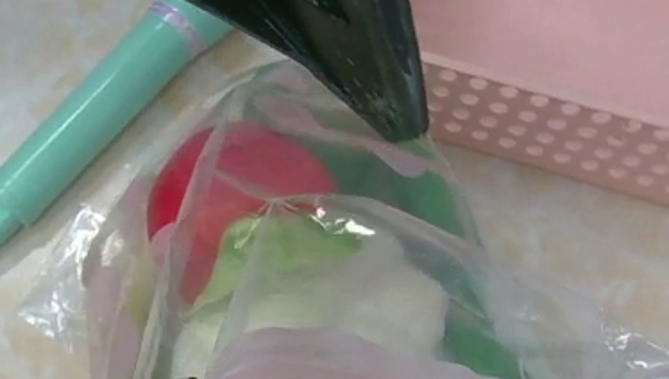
Between pixel (555, 9) and pixel (74, 134), which is at greater depth? Tell me briefly.
Answer: Pixel (555, 9) lies farther out.
What distance separates pixel (501, 170) from the camera? Tell me briefly.
Answer: Looks like 45.5 cm.
Pixel (660, 38) vs pixel (102, 177): is the first one farther from the camera?
Answer: Yes.
I'd like the distance from the camera to pixel (569, 218). Tell me briefly.
Answer: Somewhere near 44.9 cm.
Pixel (111, 20) and pixel (555, 9): distance? Tell me briefly.
Answer: 26.7 cm
How far back from the lens is pixel (111, 20)? Tell me briefly.
Answer: 46.6 cm, roughly.
